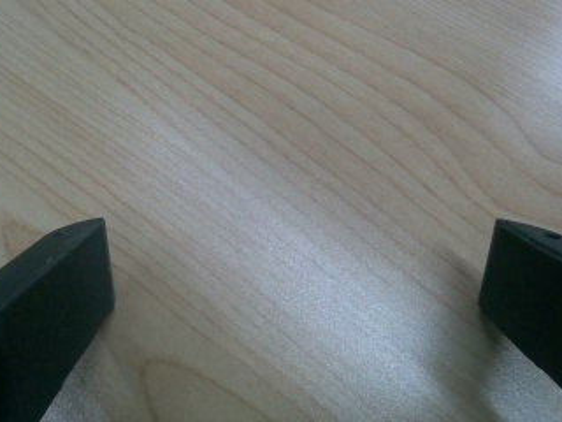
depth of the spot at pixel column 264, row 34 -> 0.141 meters
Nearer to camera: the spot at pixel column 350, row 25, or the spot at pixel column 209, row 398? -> the spot at pixel column 209, row 398
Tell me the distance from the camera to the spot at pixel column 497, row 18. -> 0.149 meters
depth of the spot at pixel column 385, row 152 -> 0.119 meters
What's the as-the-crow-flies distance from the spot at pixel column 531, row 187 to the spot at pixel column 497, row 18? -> 0.075 meters
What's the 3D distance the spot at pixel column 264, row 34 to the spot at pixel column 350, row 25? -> 0.033 meters
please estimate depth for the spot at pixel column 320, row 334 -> 0.094 meters
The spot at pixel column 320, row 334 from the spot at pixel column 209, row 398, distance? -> 0.030 meters
